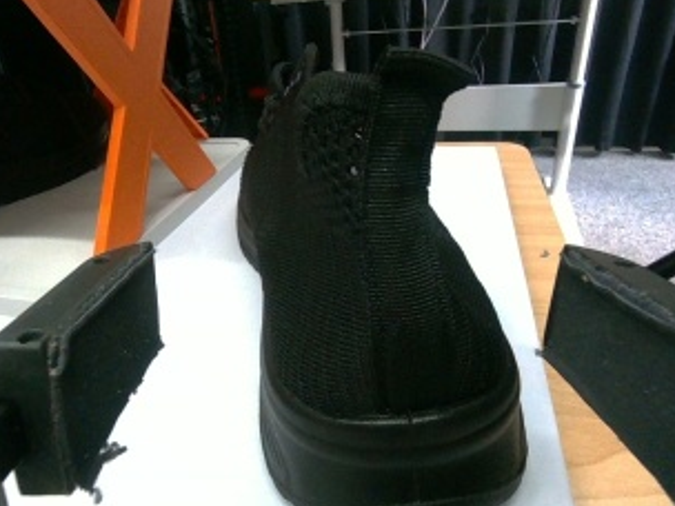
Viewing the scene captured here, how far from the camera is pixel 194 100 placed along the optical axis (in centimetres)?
198.0

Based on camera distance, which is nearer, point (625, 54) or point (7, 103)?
point (7, 103)

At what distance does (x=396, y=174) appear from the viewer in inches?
4.37

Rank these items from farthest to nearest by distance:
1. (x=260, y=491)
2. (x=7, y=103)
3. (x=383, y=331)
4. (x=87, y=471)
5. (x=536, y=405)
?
1. (x=7, y=103)
2. (x=536, y=405)
3. (x=260, y=491)
4. (x=383, y=331)
5. (x=87, y=471)

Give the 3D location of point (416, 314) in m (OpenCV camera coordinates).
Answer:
(0.019, 0.015, 0.120)

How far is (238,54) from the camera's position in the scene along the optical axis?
1998mm

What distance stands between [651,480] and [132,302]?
171 millimetres

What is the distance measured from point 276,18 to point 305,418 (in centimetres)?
178.5

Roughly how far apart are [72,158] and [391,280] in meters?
0.367

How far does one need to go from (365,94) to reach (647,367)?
7.0cm

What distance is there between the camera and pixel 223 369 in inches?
7.89

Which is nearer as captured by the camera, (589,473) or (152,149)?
(589,473)

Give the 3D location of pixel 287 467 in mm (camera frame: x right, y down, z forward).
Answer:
(-15, 65, 145)

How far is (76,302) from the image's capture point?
0.071 m

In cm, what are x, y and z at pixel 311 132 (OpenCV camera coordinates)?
(-0.6, -2.9, 11.5)

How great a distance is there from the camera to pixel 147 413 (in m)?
0.181

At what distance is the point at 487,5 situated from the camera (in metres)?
1.854

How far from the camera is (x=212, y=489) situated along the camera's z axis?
0.505ft

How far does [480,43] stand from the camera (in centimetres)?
190.5

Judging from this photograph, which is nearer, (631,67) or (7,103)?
(7,103)

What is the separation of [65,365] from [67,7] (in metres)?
0.216

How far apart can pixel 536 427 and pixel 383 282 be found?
94mm

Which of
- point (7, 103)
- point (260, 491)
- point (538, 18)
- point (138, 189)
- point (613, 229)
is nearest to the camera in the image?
point (260, 491)
